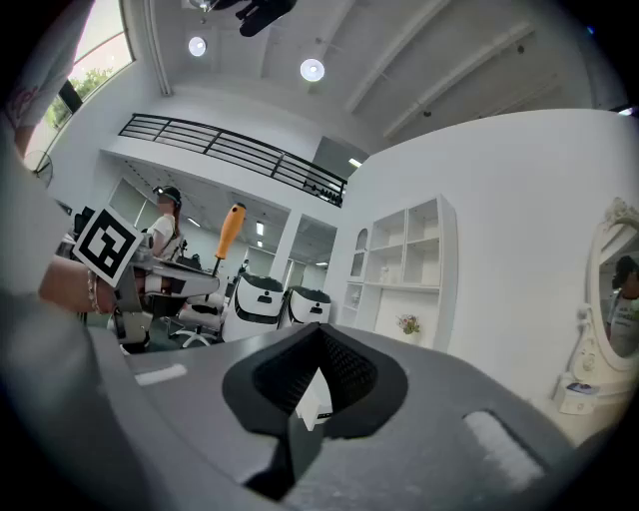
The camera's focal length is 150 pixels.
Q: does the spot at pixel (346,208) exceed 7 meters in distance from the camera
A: nope
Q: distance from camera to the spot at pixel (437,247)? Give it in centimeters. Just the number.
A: 90.7
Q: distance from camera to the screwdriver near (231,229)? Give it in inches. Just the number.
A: 8.5
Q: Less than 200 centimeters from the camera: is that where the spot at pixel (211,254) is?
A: nope
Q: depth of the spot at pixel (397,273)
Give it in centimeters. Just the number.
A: 127.4
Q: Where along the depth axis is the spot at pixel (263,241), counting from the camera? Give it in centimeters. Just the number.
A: 570.4
